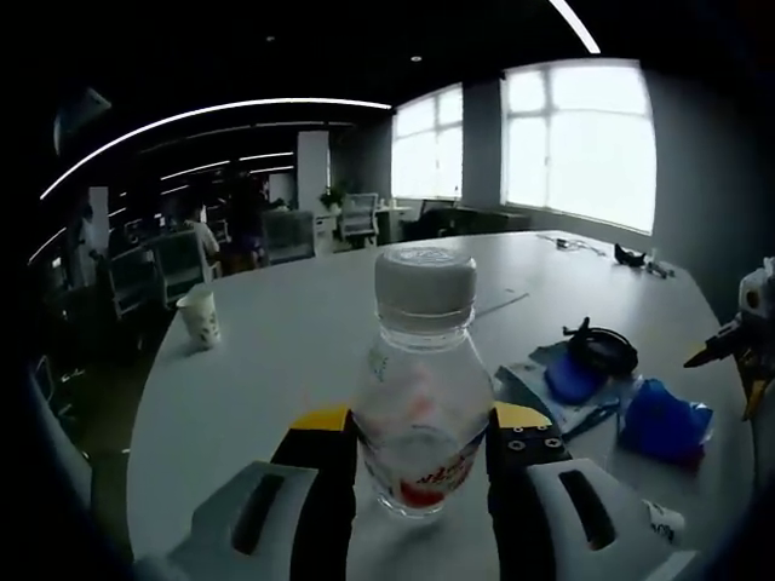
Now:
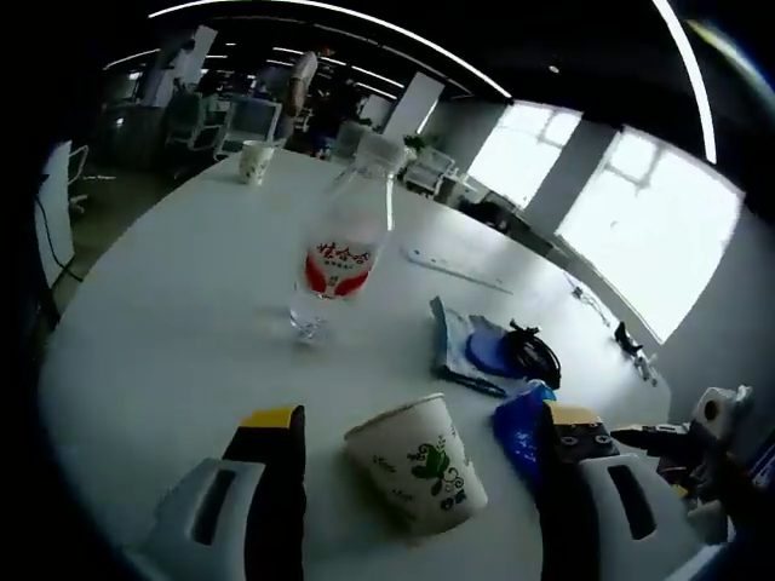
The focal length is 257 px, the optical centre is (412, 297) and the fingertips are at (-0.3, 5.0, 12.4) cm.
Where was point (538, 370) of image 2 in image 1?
[616, 362]
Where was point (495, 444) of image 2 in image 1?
[644, 459]
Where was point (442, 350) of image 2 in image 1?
[549, 419]
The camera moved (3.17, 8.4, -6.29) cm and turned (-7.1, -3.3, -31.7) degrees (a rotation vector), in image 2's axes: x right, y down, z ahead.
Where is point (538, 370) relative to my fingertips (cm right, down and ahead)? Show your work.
Same point in image 1: (616, 362)
Lens distortion: too large to triangulate
Estimated depth ≈ 30.5 cm
Right of the camera ≈ 16.8 cm
Down from the camera ≈ 9.8 cm
Offset = (right, down, depth) - fingertips = (16.8, 9.8, 30.5) - (-0.3, 5.0, 12.4) = (17.1, 4.8, 18.1) cm
Between the fingers? no
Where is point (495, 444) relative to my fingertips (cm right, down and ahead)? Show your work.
Same point in image 1: (644, 459)
Lens distortion: too large to triangulate
Estimated depth ≈ 21.4 cm
Right of the camera ≈ 8.2 cm
Down from the camera ≈ 14.5 cm
Offset = (right, down, depth) - fingertips = (8.2, 14.5, 21.4) - (-0.3, 5.0, 12.4) = (8.5, 9.5, 9.0) cm
Between the fingers? no
